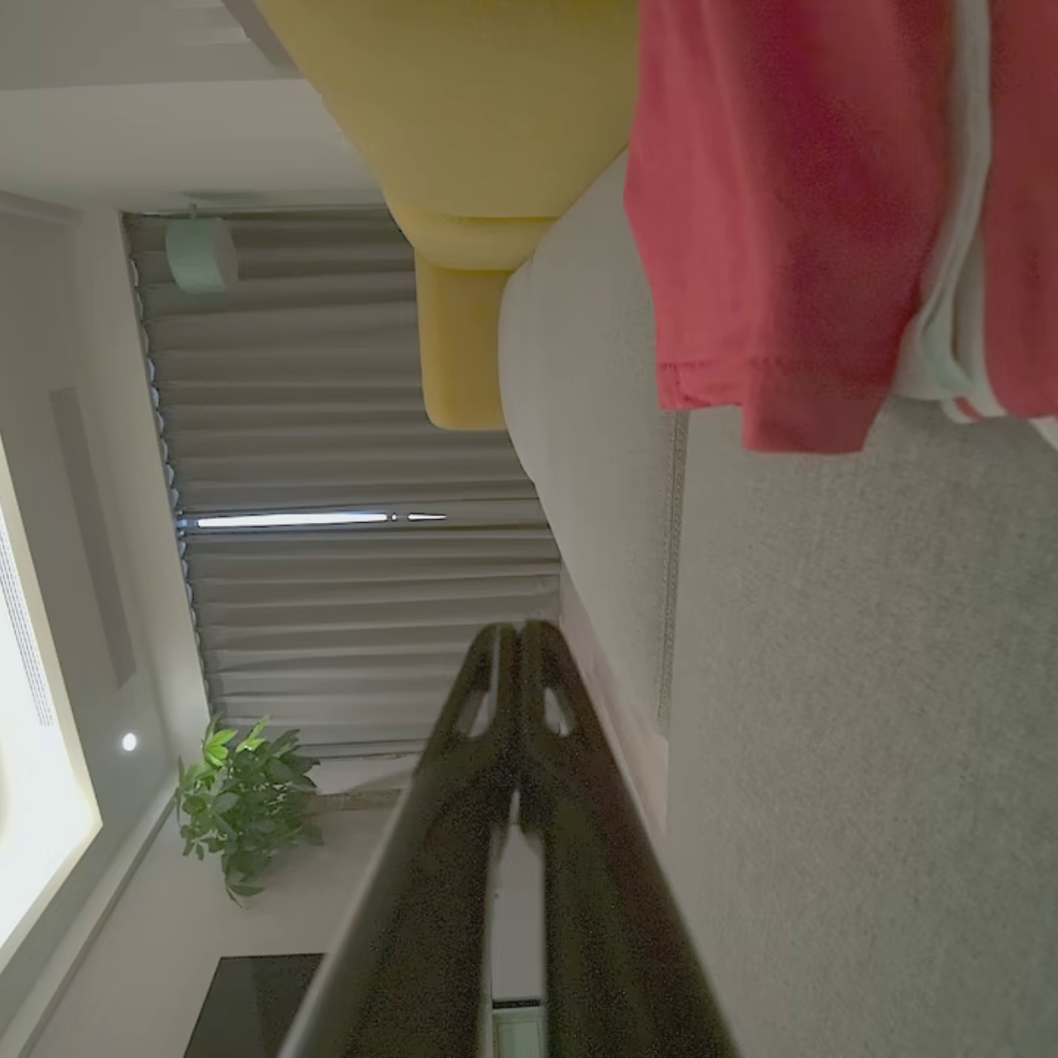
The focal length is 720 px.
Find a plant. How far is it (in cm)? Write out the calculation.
Location: (246, 788)
Edge pixels: (184, 849), (301, 755)
Apparent size = sqrt((301 - 184)**2 + (849 - 755)**2) = 150 px
Physical size ~ 69.5 cm
Distance from the camera = focal length * physical size / apparent size = 720 * 69.5 / 150 = 333.6 cm
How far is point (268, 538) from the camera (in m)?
3.795
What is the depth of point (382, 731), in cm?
421.7
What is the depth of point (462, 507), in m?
3.785
